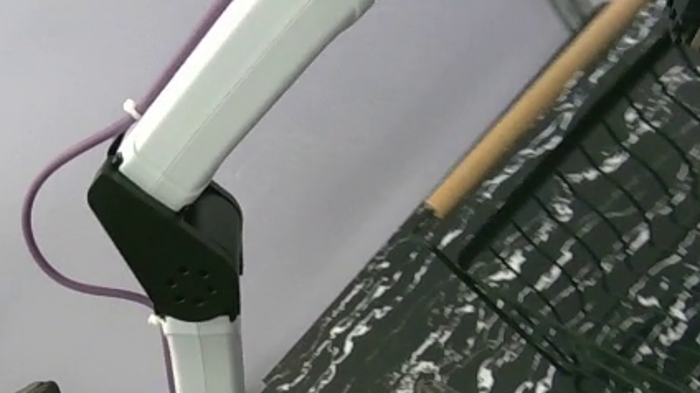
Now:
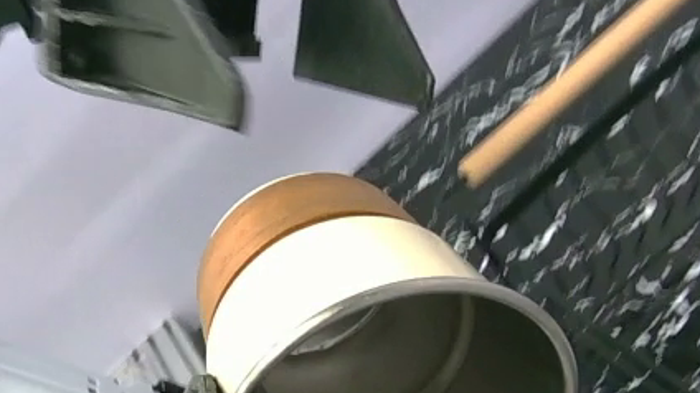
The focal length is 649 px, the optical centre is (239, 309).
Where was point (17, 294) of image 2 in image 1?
[91, 376]
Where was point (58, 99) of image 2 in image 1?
hidden
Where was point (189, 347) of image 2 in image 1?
out of view
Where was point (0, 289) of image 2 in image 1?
[77, 372]
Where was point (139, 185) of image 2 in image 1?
hidden
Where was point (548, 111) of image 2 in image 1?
[498, 148]
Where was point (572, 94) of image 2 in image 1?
[517, 132]
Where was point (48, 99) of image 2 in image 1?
hidden
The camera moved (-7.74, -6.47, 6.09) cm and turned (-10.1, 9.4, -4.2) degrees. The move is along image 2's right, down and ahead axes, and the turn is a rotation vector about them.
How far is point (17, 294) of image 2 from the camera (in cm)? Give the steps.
In image 1: (91, 376)
Lens distortion: small
Without the rotation = (91, 376) rotated by (10.1, -9.4, 4.2) degrees = (-27, 246)
Disparity in y = 246 - 294 = -48 px
Pixels from centre = 246 - 309 = -63 px
Depth = (focal length * move down - pixels from centre * move ahead) / disparity = (649 * (-6.47) - (-63) * 6.09) / (-48) = (-4199.03 - (-383.67)) / (-48) = -3815.36 / (-48) = 79.5 cm
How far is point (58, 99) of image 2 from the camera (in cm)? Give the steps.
In image 1: hidden, so can't triangulate
Depth: about 70.2 cm
